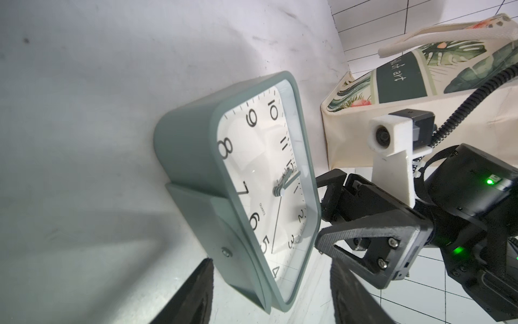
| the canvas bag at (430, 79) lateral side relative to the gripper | Right. |
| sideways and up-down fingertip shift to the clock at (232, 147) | Left 0.017 metres / up 0.054 metres. |
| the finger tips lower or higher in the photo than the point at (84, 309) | Higher. |
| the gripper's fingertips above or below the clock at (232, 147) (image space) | Below. |
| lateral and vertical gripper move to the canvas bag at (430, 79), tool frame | Right 0.245 metres / up 0.070 metres. |
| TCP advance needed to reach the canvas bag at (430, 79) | 0.235 metres. |
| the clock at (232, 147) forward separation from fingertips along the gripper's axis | 0.019 metres. |
